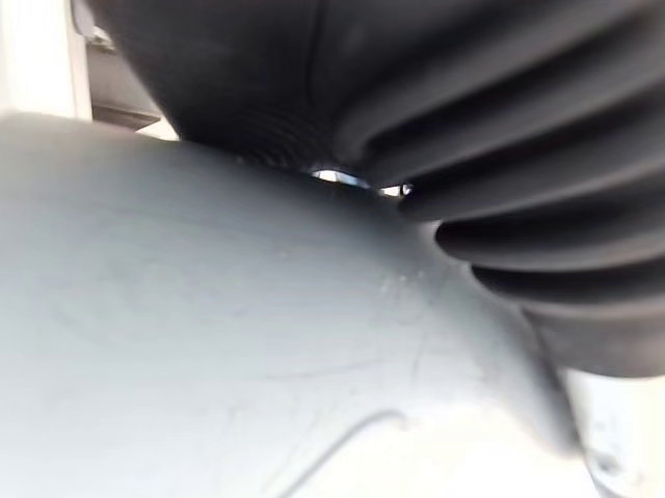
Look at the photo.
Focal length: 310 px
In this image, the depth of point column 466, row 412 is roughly 0.071 m.
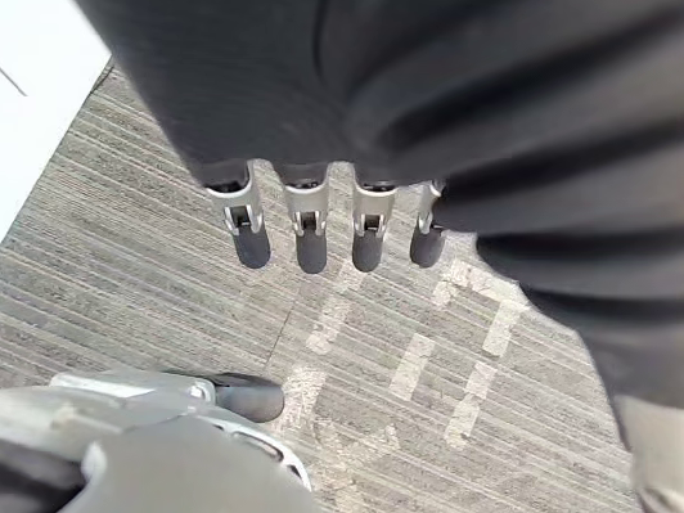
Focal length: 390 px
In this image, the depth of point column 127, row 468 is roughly 0.144 m.
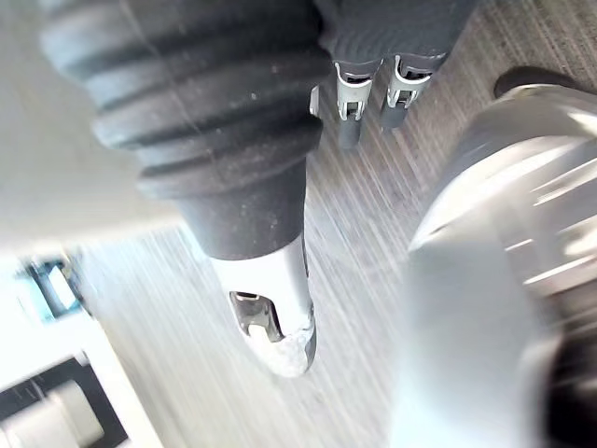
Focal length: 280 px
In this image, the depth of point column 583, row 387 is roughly 0.129 m.
